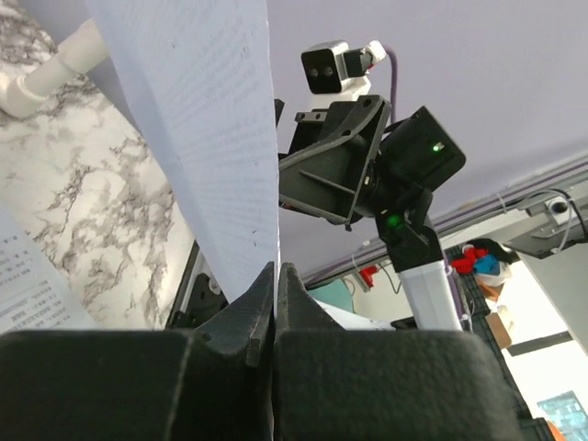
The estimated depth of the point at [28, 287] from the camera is 14.2 in.
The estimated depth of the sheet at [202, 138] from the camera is 6.1 in.
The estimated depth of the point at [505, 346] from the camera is 83.1 in.
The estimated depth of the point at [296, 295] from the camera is 4.1 in.
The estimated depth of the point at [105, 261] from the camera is 18.0 in.
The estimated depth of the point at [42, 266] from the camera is 15.1 in.
